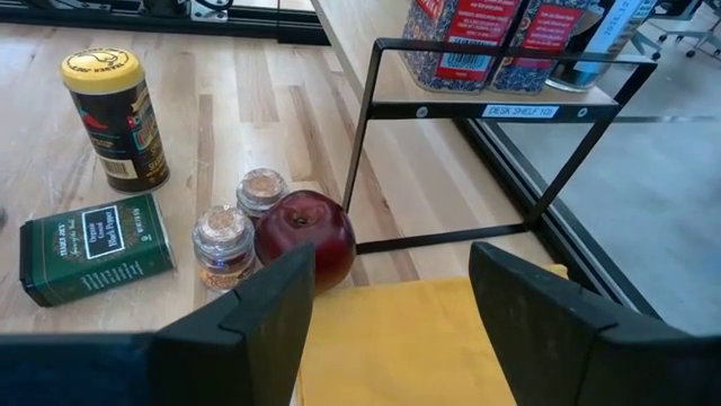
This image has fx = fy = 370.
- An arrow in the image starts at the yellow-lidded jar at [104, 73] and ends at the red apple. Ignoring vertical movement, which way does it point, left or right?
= right
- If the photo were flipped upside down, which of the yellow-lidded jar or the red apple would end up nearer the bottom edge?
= the yellow-lidded jar
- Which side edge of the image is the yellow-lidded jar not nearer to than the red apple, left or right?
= right
